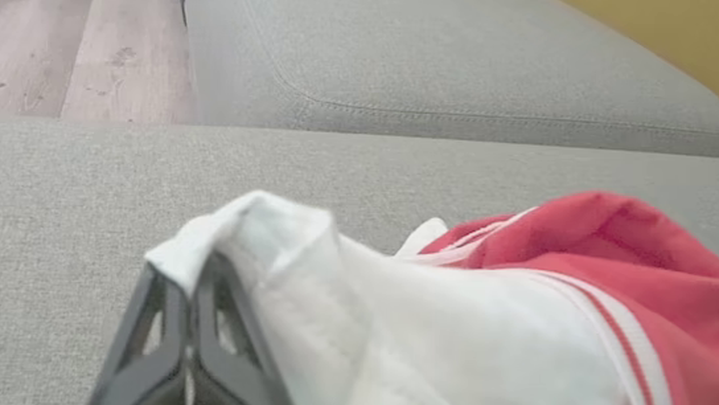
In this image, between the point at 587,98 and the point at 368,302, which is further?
the point at 587,98

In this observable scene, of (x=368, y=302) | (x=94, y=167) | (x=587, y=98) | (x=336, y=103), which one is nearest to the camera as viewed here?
(x=368, y=302)

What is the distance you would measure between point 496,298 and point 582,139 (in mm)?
625

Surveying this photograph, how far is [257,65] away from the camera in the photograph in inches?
28.52

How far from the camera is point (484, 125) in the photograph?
67.7cm

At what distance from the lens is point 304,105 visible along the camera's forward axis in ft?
2.101

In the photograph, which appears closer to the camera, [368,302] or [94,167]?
[368,302]

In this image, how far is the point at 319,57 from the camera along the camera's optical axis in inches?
27.32

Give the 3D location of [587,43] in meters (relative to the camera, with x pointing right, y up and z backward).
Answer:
(0.265, 0.192, -0.871)

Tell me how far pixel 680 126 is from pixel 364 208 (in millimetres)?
502

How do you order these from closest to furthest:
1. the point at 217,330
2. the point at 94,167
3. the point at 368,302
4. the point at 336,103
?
1. the point at 217,330
2. the point at 368,302
3. the point at 94,167
4. the point at 336,103

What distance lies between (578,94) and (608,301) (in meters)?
0.621

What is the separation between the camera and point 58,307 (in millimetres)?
255

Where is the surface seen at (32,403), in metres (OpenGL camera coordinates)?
(-0.118, -0.074, -0.214)

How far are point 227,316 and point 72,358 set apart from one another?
18.0 centimetres

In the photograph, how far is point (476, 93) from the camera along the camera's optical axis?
27.22 inches

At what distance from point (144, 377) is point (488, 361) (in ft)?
0.213

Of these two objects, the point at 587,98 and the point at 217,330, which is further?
the point at 587,98

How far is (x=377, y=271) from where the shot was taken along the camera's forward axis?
108 millimetres

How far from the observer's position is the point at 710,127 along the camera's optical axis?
77.6cm

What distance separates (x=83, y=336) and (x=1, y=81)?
1.242 m

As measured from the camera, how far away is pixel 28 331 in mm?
240

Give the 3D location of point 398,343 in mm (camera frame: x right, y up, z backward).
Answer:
(6, -23, -108)
